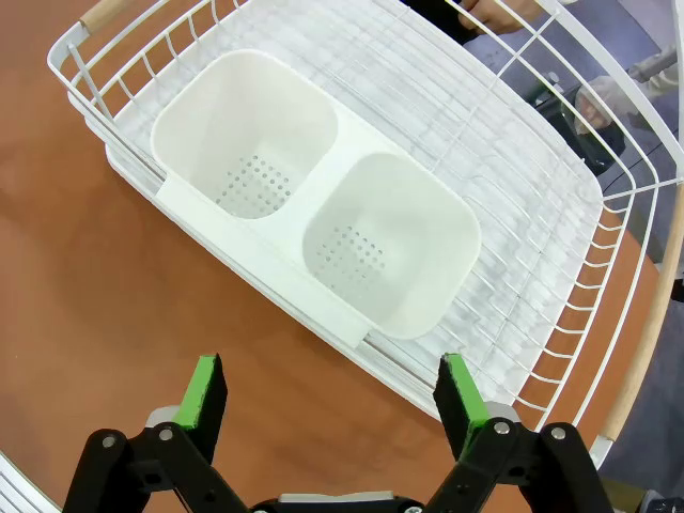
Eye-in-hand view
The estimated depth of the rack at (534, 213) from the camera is 0.34 m.
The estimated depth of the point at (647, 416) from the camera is 1.11 m.
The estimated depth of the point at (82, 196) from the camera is 0.27 m.
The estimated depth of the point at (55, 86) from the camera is 0.28 m.
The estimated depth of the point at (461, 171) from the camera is 0.33 m.
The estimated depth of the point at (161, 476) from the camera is 0.09 m.
